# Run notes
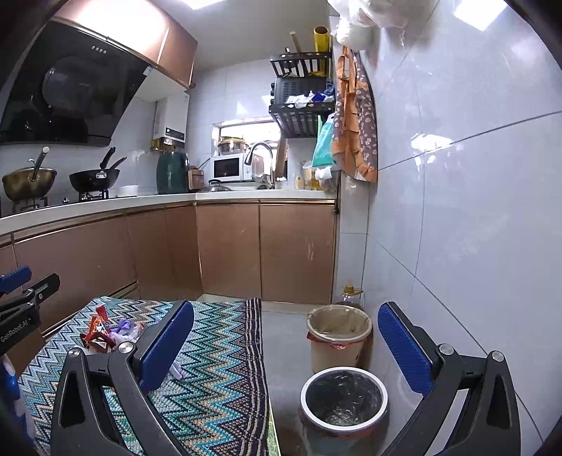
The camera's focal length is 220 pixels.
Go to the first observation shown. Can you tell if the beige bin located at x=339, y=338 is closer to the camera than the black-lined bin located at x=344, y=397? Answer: nope
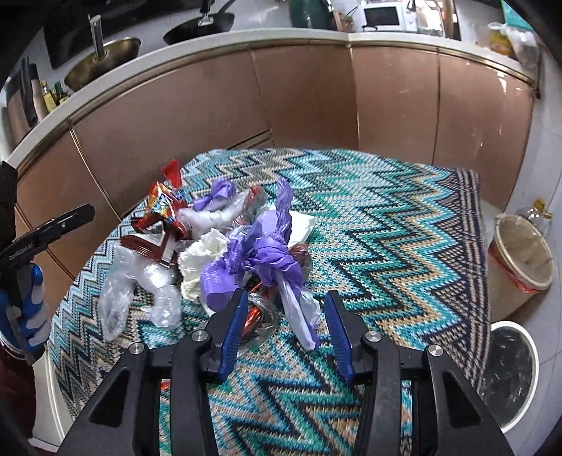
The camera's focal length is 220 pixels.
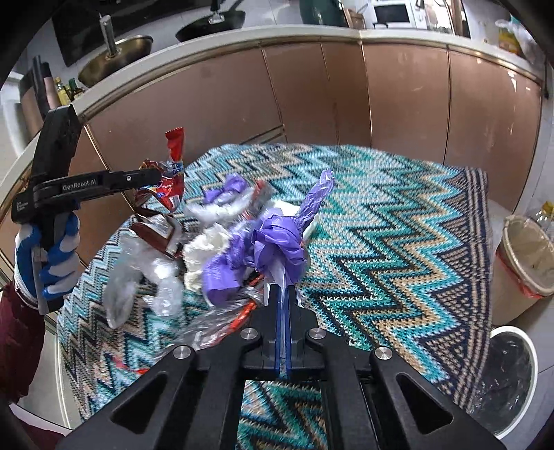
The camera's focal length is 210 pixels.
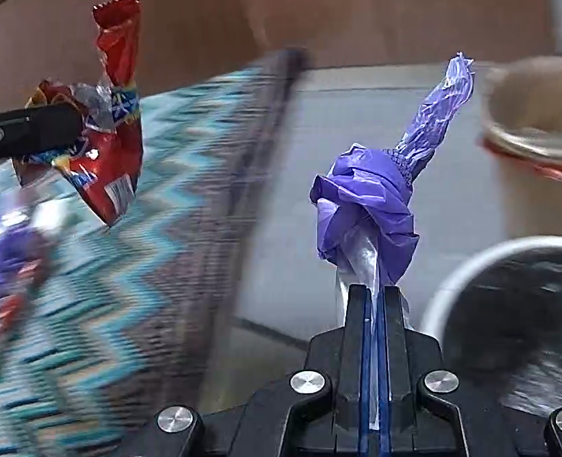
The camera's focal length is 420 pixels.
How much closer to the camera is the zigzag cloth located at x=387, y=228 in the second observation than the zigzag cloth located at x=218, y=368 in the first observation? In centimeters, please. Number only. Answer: 12.7
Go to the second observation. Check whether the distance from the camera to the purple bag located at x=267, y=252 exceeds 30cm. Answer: nope
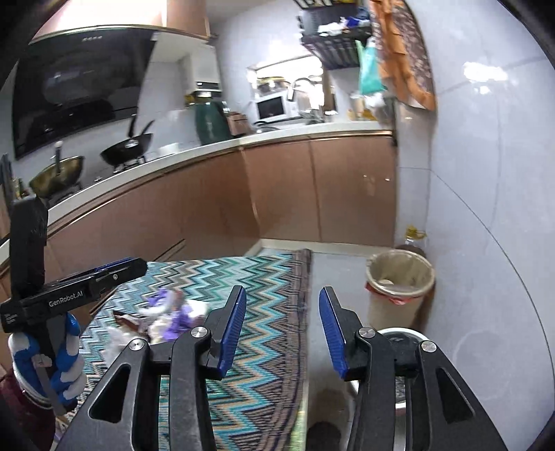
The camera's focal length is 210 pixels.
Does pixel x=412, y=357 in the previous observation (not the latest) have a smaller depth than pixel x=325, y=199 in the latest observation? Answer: yep
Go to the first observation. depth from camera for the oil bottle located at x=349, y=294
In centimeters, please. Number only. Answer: 98.5
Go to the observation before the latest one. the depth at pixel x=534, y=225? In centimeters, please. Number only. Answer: 59.0
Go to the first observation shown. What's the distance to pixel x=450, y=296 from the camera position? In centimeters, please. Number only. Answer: 29.4
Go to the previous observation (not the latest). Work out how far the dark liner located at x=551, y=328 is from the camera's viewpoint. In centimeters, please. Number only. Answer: 43.1
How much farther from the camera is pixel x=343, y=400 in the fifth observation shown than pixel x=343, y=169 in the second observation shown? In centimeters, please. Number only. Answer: 22.5
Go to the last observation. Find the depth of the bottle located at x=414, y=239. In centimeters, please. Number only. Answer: 79.2
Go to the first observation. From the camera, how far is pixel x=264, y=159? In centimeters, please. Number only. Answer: 171.3
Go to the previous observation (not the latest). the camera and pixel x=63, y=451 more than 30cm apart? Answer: nope
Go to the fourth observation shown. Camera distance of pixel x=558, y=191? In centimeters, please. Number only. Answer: 49.7
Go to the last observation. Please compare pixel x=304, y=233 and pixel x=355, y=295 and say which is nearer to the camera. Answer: pixel x=355, y=295
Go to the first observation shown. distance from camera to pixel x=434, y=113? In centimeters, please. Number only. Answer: 31.5
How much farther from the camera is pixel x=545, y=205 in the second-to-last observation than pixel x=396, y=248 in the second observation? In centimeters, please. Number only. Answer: 33.7
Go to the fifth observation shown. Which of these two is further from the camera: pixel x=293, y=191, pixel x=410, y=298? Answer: pixel x=293, y=191
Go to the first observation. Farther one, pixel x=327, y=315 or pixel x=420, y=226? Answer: pixel x=327, y=315
